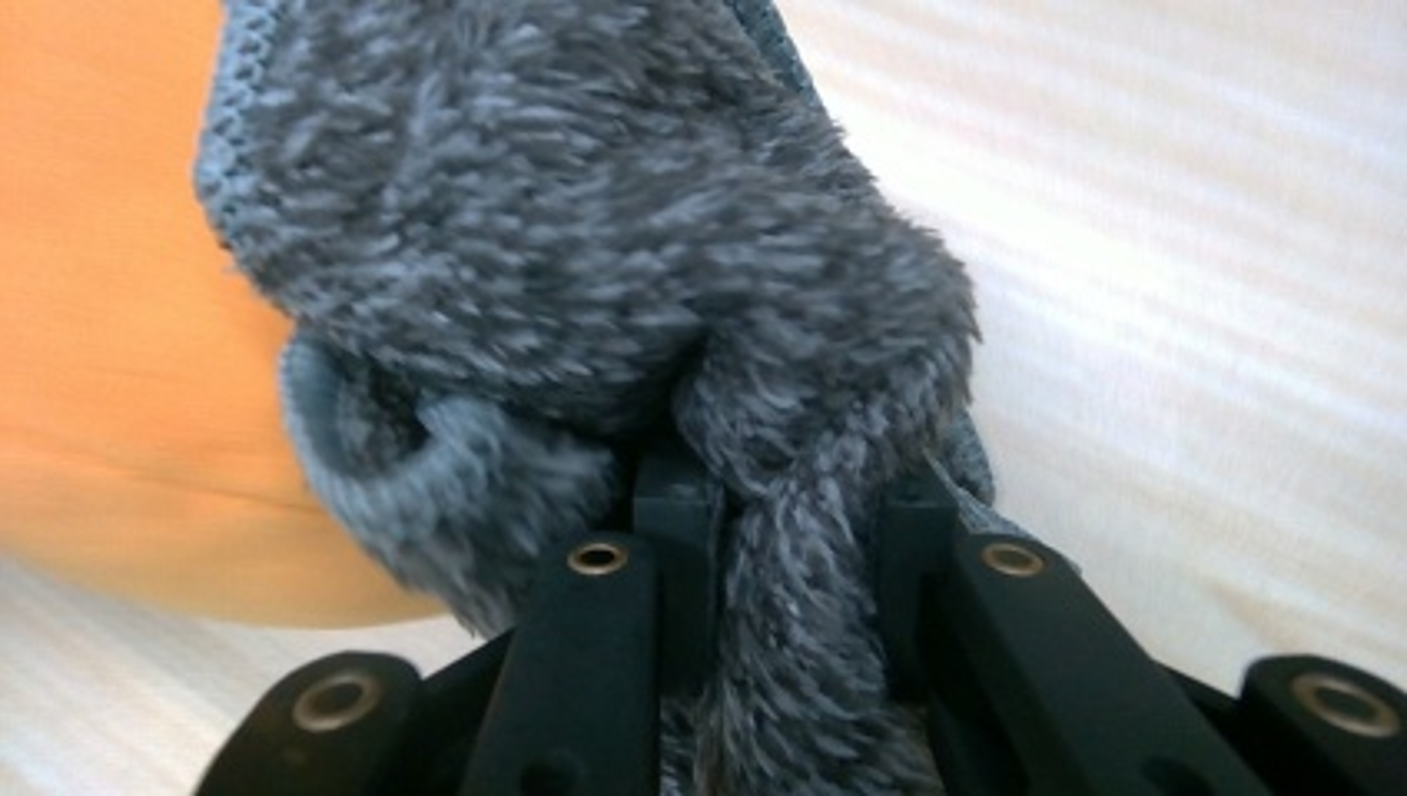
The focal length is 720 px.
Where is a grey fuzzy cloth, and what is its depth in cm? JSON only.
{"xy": [545, 203], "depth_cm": 7.5}
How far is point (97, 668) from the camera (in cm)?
15.4
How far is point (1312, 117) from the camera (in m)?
0.15
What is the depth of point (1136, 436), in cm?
14.3
